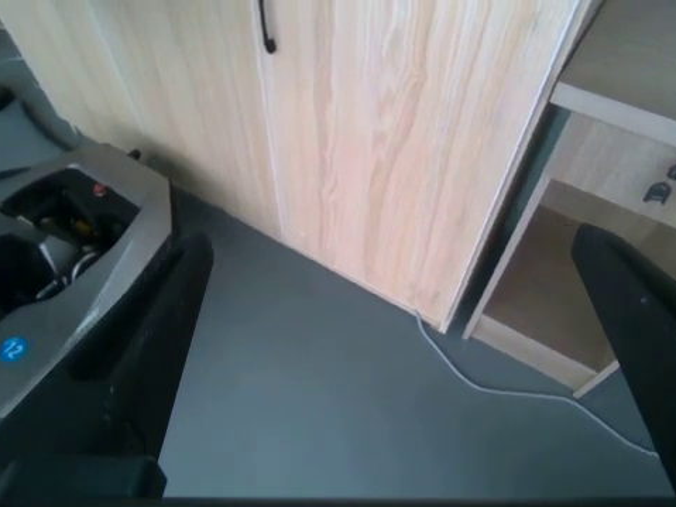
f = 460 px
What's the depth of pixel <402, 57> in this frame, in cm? 62.4
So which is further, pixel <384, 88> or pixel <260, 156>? pixel <260, 156>
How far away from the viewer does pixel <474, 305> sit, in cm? 102.9
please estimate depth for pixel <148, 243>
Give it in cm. 95.0
